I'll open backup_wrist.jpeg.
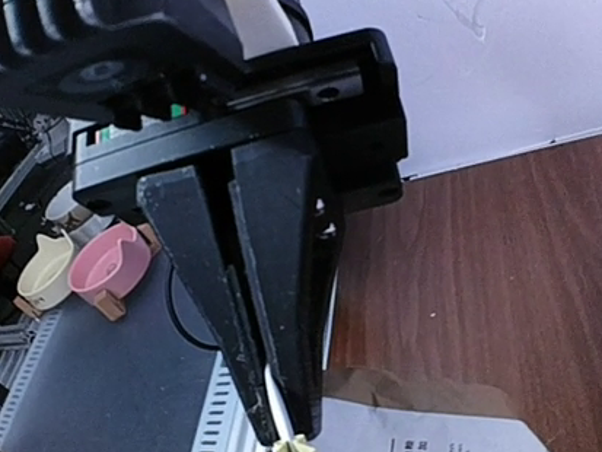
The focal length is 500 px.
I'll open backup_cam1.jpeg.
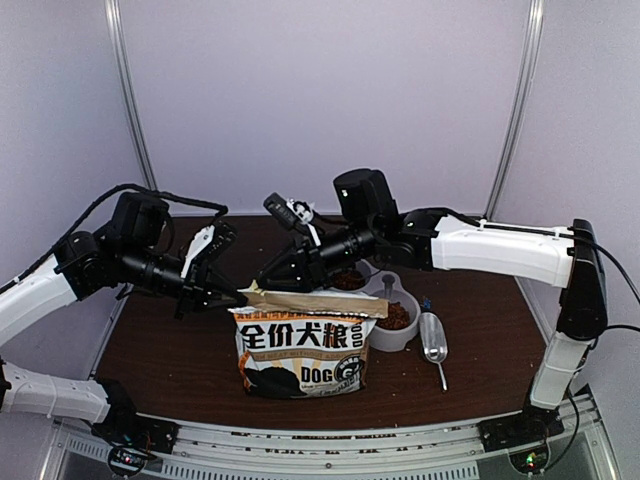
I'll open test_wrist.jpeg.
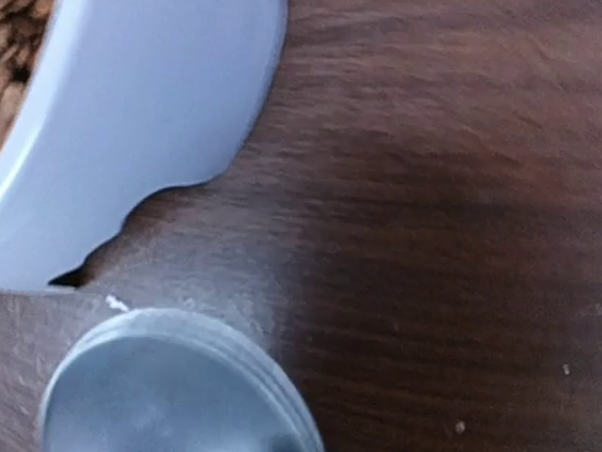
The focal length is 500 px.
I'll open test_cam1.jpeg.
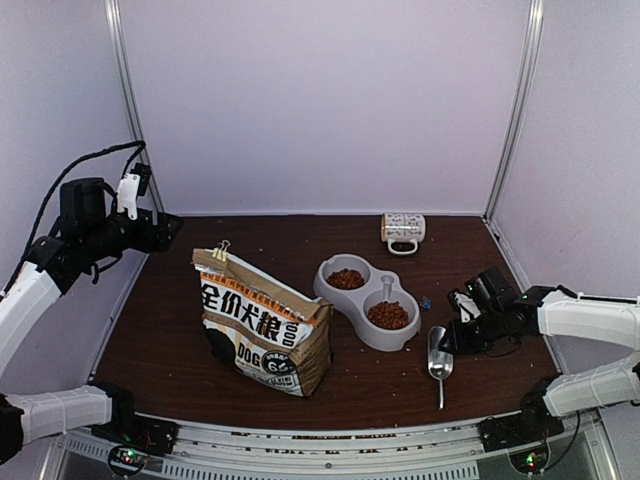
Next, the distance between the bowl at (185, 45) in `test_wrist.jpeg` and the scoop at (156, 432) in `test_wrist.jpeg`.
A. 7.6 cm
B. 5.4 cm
A. 7.6 cm
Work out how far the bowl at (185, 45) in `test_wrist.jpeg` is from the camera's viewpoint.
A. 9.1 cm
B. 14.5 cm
A. 9.1 cm
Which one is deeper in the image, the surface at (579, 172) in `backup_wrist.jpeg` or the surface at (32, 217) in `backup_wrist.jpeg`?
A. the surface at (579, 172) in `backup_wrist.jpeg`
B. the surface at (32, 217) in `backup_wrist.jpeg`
B. the surface at (32, 217) in `backup_wrist.jpeg`
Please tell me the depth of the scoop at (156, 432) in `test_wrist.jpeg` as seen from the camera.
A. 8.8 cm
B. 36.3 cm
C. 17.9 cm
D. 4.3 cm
A. 8.8 cm
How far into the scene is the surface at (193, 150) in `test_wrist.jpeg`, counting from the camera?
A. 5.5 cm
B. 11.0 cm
B. 11.0 cm
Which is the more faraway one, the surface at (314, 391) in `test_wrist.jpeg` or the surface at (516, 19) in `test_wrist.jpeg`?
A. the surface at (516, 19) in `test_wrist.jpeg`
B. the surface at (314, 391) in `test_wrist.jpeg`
B. the surface at (314, 391) in `test_wrist.jpeg`
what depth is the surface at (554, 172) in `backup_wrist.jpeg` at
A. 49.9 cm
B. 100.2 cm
A. 49.9 cm
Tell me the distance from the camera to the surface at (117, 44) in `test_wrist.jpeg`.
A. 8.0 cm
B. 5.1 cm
A. 8.0 cm
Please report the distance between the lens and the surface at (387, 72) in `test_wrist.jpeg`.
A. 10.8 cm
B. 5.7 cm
A. 10.8 cm
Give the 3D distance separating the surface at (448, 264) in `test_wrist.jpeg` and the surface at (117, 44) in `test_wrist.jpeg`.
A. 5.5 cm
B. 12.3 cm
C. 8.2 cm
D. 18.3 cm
C. 8.2 cm
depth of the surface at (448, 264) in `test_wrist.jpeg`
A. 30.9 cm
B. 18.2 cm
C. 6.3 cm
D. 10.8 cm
D. 10.8 cm
